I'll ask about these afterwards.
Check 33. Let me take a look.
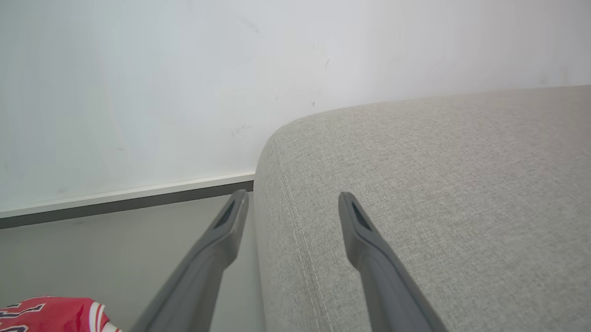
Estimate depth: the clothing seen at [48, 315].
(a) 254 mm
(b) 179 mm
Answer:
a
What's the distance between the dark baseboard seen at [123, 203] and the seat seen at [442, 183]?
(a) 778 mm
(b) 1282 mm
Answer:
a
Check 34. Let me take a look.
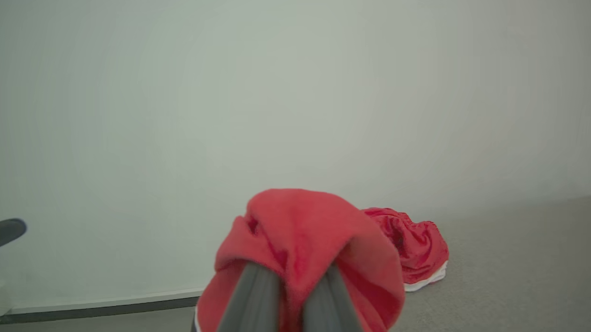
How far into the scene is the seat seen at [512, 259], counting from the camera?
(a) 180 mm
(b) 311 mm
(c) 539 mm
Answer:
b
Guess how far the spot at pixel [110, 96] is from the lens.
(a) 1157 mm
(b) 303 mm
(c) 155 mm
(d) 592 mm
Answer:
d
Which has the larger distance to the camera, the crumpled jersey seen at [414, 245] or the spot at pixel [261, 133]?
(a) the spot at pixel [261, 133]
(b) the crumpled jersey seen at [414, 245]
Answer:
a
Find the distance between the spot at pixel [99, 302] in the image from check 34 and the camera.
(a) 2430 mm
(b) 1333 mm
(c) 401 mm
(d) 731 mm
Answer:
d
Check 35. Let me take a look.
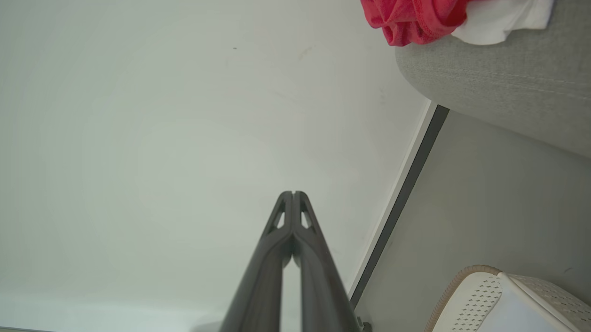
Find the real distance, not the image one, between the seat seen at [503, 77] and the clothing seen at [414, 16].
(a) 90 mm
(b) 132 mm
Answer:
a
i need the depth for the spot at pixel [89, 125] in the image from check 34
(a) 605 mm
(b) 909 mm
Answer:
a
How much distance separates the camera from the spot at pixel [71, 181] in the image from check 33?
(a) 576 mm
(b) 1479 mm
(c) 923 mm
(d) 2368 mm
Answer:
a
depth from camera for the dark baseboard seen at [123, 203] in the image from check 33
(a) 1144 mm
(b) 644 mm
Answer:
b
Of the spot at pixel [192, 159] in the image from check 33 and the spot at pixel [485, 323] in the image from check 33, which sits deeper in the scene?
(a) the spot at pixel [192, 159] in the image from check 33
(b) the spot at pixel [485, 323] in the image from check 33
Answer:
a
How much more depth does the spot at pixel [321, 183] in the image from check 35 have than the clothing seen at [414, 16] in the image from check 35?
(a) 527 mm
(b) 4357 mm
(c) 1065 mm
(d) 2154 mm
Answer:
a
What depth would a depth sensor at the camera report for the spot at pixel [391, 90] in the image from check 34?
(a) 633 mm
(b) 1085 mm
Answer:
a
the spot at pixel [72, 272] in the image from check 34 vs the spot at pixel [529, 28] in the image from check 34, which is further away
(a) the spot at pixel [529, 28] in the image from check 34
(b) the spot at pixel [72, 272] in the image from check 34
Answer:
b
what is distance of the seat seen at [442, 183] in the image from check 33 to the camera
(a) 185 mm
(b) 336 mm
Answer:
a
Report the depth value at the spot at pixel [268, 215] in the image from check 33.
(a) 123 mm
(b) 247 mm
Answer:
b
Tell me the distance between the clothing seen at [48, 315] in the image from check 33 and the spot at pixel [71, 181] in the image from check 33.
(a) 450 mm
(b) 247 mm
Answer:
a
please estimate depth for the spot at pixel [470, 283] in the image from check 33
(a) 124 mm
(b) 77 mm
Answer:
a
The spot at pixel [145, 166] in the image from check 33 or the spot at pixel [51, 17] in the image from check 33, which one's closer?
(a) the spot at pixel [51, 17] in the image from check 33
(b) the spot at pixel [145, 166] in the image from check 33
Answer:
a
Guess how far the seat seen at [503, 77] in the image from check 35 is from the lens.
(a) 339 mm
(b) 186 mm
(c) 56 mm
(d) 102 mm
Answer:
b
